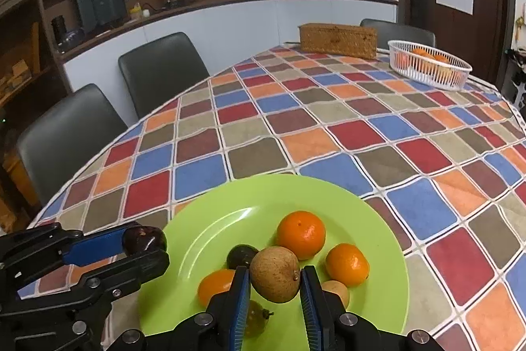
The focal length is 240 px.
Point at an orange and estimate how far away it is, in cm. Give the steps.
Position in the image: (301, 231)
Edge pixels: (282, 220), (322, 247)
Apparent size = √((322 - 282)² + (247 - 220)²) = 48 px
True size ≈ 3.8 cm
Distance = focal length · true size / apparent size = 240 · 3.8 / 48 = 19.0 cm
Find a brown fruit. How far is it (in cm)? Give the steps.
Position in the image: (274, 269)
Edge pixels: (274, 246), (274, 302)
Apparent size = 302 - 246 = 56 px
True size ≈ 2.7 cm
Distance = focal length · true size / apparent size = 240 · 2.7 / 56 = 11.6 cm
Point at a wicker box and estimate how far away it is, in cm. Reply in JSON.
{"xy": [327, 39], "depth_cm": 63.4}
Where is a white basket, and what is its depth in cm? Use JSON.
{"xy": [450, 76], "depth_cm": 45.2}
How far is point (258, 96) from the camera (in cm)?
45.0
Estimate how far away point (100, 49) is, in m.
0.60
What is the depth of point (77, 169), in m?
0.58
